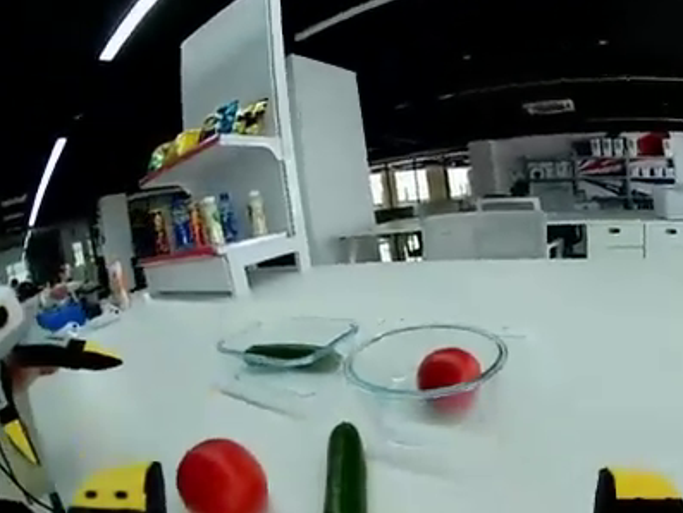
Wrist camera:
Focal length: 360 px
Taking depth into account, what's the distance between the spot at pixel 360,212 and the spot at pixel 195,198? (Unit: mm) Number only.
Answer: 2147
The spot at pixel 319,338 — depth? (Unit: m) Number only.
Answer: 0.536
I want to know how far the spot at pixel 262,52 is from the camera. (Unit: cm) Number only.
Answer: 134.9
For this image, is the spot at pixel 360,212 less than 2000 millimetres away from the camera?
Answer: no
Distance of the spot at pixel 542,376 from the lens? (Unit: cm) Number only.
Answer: 37.1
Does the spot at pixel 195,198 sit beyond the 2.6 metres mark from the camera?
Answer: no
